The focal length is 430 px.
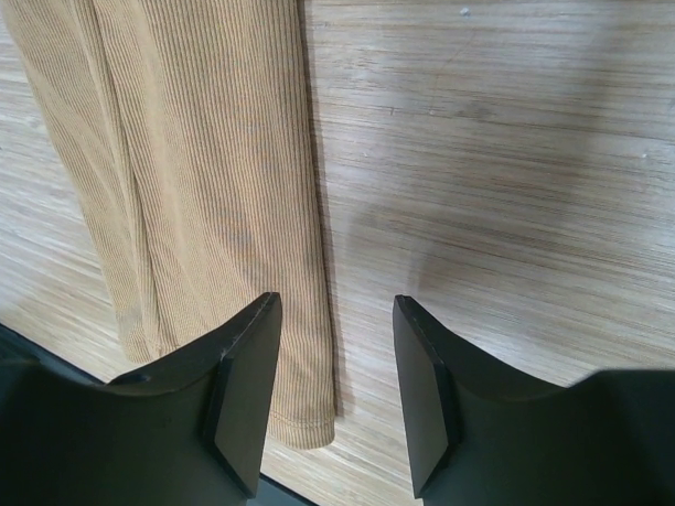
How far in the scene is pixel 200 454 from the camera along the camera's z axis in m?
0.07

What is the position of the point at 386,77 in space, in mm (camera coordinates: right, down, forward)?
(14, -51, 124)

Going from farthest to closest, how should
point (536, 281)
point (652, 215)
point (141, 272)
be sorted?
point (141, 272) → point (536, 281) → point (652, 215)

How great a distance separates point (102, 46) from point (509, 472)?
19.6 cm

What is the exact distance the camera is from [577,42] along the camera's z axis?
9.8 cm

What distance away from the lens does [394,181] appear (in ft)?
0.45

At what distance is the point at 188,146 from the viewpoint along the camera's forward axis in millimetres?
175

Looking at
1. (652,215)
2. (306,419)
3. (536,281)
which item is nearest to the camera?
(652,215)

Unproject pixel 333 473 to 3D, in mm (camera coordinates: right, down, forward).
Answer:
(-2, 123, 241)

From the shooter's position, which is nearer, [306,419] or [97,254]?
[306,419]

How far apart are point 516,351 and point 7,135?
0.954 feet

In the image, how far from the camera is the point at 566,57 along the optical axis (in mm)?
100

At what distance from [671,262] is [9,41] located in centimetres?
28.2

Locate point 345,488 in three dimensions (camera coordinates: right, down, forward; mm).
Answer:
(5, 133, 243)

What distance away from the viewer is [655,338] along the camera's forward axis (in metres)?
0.12

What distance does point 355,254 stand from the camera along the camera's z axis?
0.526 ft

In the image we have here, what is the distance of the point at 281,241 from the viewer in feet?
0.57

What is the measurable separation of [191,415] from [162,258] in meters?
0.18

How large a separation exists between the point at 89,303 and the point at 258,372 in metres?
0.24

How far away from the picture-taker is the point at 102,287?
27.8 centimetres

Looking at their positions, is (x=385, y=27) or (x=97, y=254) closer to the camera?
(x=385, y=27)

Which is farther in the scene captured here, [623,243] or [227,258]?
[227,258]
